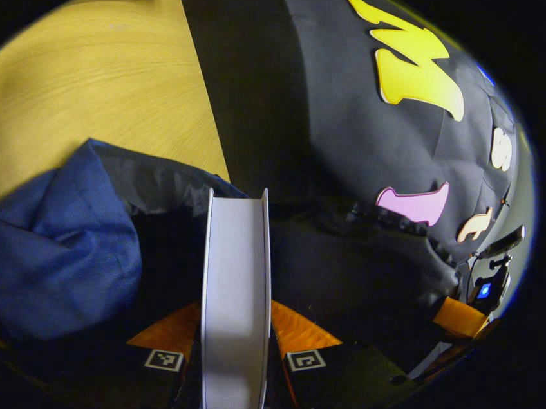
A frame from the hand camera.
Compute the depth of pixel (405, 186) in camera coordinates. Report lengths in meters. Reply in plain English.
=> The camera sees pixel (405, 186) at a depth of 0.454 meters.
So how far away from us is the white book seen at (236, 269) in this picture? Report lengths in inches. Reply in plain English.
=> Along the camera's viewing axis, the white book seen at (236, 269) is 4.4 inches out.
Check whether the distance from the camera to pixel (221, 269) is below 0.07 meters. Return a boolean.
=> false
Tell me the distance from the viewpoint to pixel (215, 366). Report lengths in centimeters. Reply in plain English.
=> Along the camera's viewing axis, pixel (215, 366) is 7.6 centimeters out.
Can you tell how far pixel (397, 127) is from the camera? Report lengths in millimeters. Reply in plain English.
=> The camera is separated from pixel (397, 127) by 363 millimeters.
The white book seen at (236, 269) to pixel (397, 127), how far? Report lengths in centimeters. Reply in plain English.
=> The Euclidean distance from the white book seen at (236, 269) to pixel (397, 127) measures 46.4 centimeters.
